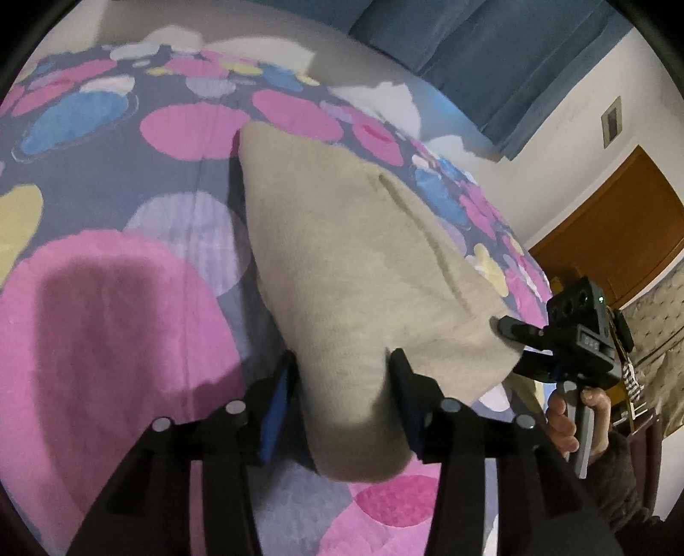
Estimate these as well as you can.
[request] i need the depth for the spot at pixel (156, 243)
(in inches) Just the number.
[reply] 4.5
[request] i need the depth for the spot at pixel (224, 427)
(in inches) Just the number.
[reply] 2.5
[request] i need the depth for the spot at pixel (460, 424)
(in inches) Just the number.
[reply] 2.6
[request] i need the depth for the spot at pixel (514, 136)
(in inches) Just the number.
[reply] 27.7
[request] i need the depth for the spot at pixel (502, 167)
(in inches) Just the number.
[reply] 38.2
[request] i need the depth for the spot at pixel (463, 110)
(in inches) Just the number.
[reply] 22.4
